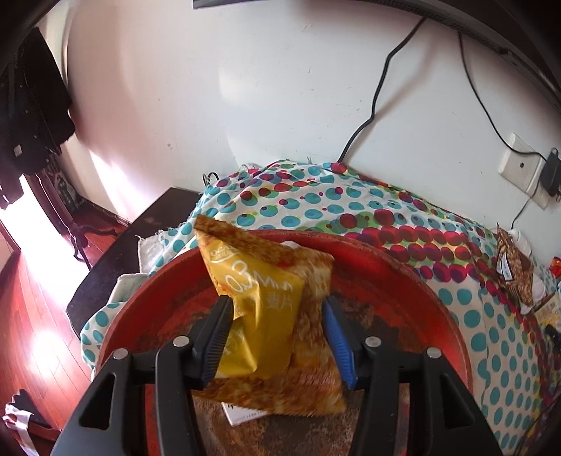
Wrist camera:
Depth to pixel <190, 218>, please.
37.6 cm
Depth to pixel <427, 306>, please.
16.3 cm
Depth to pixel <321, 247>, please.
21.2 cm
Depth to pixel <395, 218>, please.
28.3 cm
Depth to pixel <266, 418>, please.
12.9 cm
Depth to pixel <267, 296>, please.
10.7 cm
